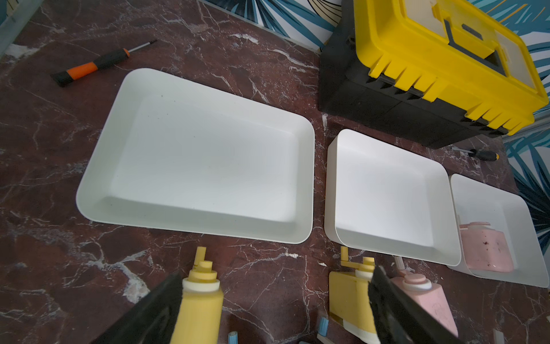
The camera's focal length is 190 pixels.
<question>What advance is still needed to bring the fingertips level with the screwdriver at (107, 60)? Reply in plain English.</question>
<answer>The remaining forward travel before the fingers are even with the screwdriver at (107, 60) is 9.7in.</answer>
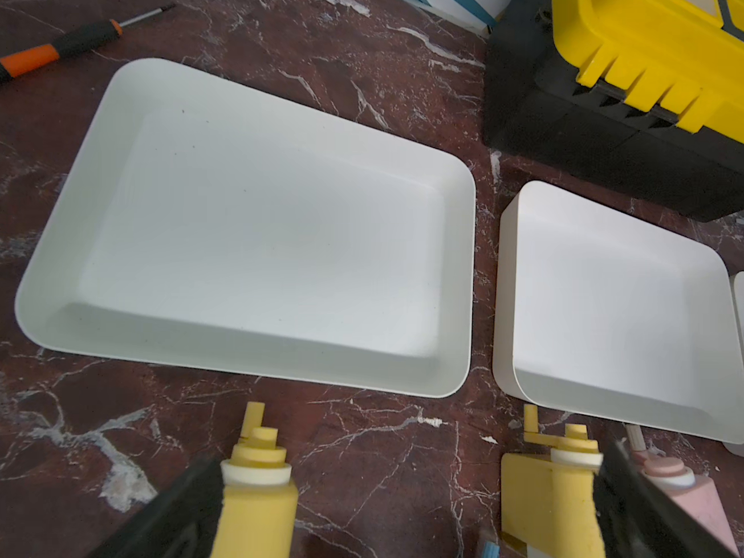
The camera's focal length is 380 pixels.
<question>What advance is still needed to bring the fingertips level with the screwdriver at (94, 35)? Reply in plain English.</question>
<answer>The remaining forward travel before the fingers are even with the screwdriver at (94, 35) is 10.2in.</answer>
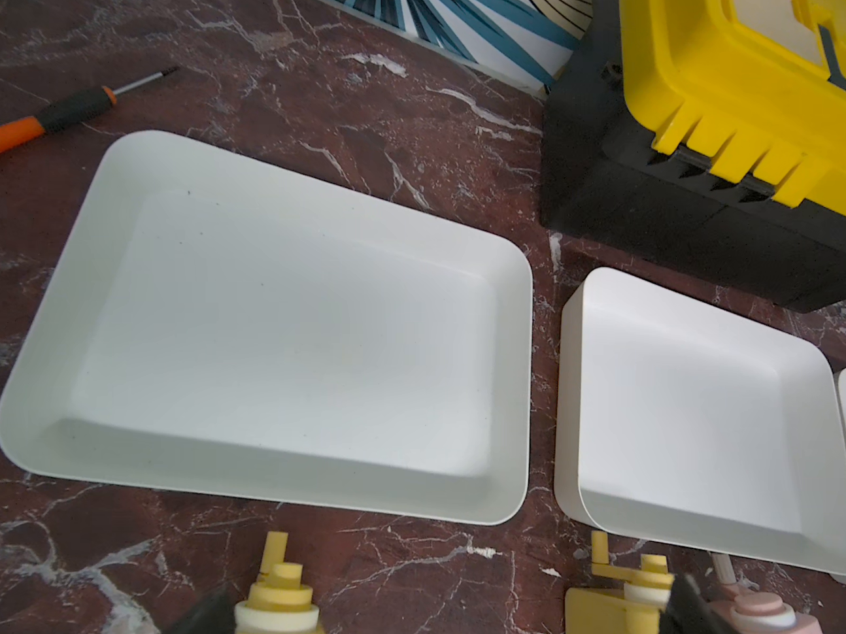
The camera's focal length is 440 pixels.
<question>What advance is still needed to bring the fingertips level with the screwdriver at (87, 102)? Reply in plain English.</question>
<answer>The remaining forward travel before the fingers are even with the screwdriver at (87, 102) is 10.1in.</answer>
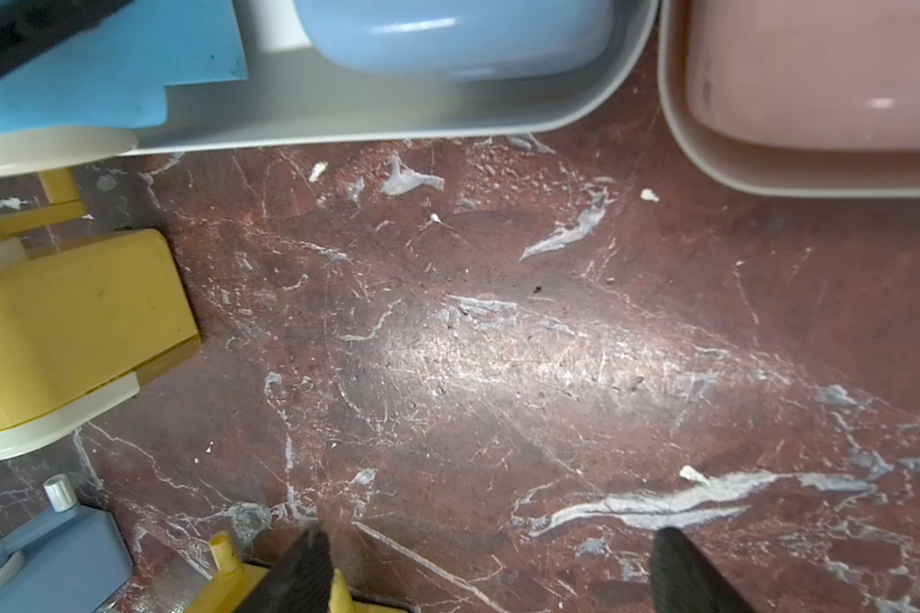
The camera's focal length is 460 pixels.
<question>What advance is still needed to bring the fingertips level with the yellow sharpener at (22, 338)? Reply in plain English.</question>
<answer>The remaining forward travel before the fingers are even with the yellow sharpener at (22, 338) is 2.9in.</answer>
